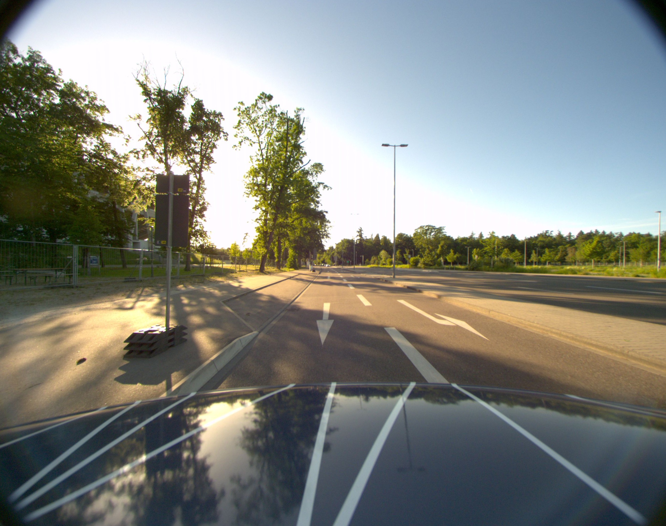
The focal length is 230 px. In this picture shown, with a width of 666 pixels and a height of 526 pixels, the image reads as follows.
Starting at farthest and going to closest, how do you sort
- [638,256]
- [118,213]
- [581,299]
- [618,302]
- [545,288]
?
1. [638,256]
2. [118,213]
3. [545,288]
4. [581,299]
5. [618,302]

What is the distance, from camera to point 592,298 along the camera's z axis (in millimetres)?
9510

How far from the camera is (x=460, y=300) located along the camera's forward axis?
8895 millimetres

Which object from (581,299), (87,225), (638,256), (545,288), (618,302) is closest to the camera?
(618,302)

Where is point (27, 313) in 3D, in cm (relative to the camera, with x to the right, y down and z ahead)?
(-841, 132, 640)

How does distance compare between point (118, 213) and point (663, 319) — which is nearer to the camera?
point (663, 319)

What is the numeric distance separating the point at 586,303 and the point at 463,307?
501cm

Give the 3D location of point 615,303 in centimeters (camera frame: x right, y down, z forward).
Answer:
(1003, 134, 835)

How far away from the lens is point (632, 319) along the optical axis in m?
6.21

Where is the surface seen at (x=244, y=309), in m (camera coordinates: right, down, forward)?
(-3.30, 1.62, 8.64)

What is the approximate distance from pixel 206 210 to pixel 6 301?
17473 mm

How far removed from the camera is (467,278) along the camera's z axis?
68.6 ft

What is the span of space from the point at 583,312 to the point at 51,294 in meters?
18.9

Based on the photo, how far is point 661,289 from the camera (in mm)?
11716

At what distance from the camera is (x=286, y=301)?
35.0ft

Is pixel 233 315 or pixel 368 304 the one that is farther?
pixel 368 304

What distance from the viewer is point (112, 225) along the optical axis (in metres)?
25.8

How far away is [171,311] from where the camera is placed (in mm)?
7516

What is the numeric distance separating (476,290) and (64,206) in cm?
3334

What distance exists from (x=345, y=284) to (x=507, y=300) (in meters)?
10.7

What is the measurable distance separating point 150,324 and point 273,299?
5.39 m

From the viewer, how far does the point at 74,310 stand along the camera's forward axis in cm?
712

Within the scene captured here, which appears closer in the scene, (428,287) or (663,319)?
(663,319)
